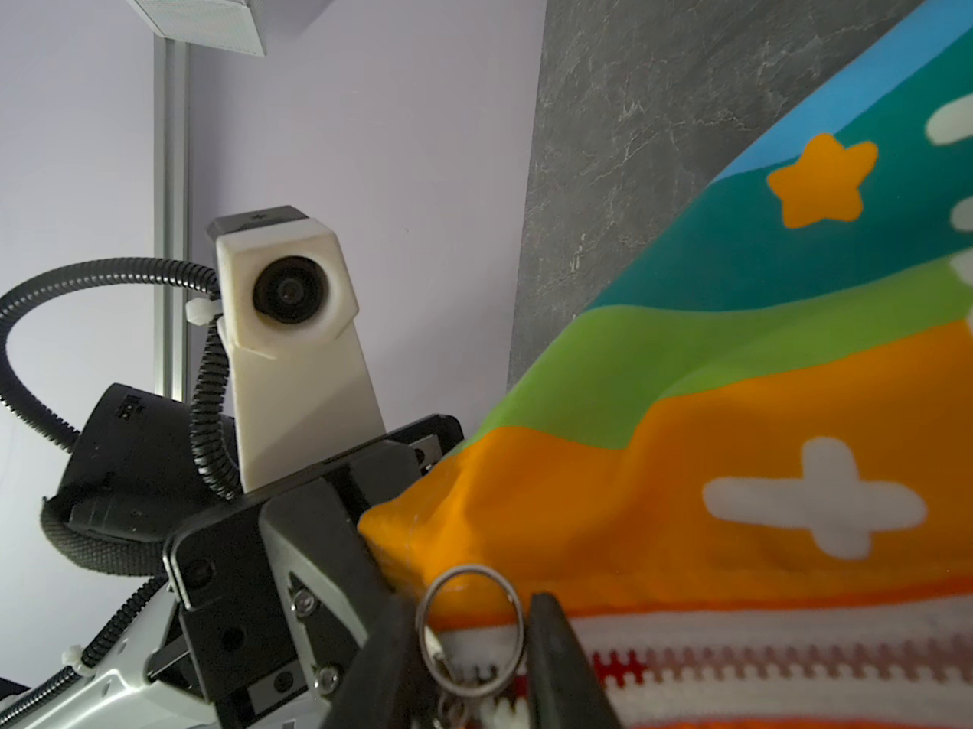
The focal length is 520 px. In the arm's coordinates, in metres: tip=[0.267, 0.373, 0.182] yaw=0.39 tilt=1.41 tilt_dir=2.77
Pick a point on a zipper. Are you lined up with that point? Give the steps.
Zipper: pixel (840, 662)
Spot straight below the gripper: (475, 622)
Gap right in the image ≈ 0.015 m
Gap up in the image ≈ -0.006 m
Image right, in the arm's axes = (cos(yaw), sin(yaw)) = (cos(0.39), sin(0.39)) = (0.925, 0.380)
Image up, in the arm's axes = (-sin(yaw), cos(yaw)) = (-0.380, 0.925)
Move = gap right × image right + gap up × image up = 0.015 × (0.925, 0.380) + (-0.006) × (-0.380, 0.925) = (0.016, 0.000) m
Target = tip + move = (0.267, 0.373) + (0.016, 0.000) = (0.283, 0.373) m
Length of the move = √(0.016² + 0.000²) = 0.016 m
Lined up (within 0.02 m)? 0.016 < 0.02, so yes
